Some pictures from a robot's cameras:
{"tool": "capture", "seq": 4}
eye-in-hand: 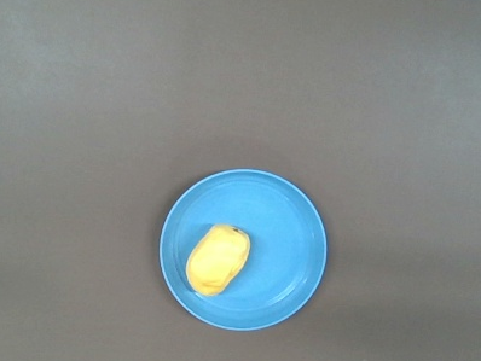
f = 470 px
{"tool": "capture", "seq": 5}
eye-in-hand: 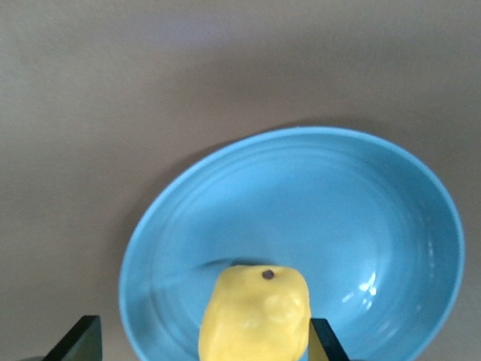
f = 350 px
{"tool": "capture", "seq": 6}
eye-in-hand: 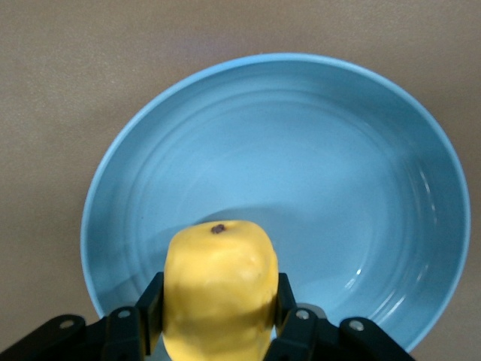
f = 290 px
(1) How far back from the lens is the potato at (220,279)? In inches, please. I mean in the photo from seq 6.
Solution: 4.9
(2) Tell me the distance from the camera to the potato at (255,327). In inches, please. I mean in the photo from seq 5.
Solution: 6.8
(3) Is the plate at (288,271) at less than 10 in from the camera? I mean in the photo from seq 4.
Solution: no
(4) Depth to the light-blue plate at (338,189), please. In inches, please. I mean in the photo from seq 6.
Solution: 6.4
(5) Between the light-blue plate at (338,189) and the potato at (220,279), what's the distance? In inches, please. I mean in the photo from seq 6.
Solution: 3.3
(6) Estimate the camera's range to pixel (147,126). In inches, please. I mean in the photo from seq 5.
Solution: 7.1
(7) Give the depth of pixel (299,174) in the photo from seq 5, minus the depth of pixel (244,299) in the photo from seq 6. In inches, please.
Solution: 2.9
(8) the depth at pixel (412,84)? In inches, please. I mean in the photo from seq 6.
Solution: 6.1
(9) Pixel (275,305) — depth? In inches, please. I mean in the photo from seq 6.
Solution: 5.3
